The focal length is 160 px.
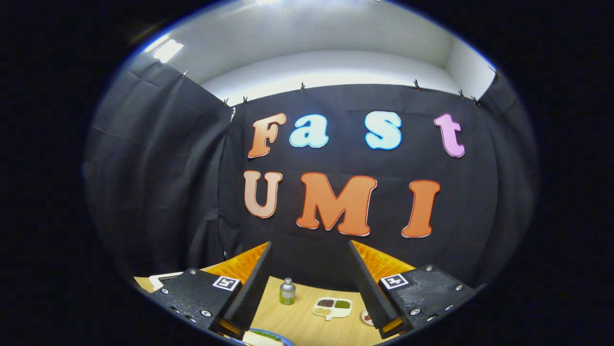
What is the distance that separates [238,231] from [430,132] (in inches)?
56.28

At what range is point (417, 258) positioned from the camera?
0.55 meters

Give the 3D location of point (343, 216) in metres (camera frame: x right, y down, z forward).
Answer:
(0.158, 0.206, 0.721)

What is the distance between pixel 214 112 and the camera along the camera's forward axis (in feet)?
3.32

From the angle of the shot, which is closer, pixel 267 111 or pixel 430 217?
pixel 430 217

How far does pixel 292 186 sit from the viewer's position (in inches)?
33.55

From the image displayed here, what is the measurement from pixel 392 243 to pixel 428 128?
73.7 cm

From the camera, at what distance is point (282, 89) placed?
3.896 ft

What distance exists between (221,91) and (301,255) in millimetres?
2247

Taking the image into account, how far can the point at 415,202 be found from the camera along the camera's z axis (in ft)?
2.04

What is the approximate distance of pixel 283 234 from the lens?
81.6 centimetres

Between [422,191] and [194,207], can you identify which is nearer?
[422,191]

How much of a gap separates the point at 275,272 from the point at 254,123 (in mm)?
1191

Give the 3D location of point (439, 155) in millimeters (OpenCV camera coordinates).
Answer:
(678, -144, 617)

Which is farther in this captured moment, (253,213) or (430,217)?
(253,213)

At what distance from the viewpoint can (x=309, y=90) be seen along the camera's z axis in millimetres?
983

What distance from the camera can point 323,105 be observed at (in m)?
0.91
